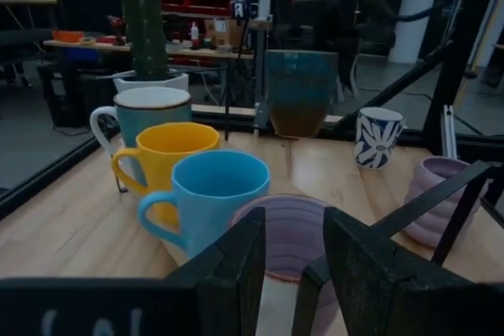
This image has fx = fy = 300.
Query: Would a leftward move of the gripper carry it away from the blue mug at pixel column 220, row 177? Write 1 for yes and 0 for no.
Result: 0
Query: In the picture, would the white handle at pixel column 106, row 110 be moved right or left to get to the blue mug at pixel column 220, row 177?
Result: right
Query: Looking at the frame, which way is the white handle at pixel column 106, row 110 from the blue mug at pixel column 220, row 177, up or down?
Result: up
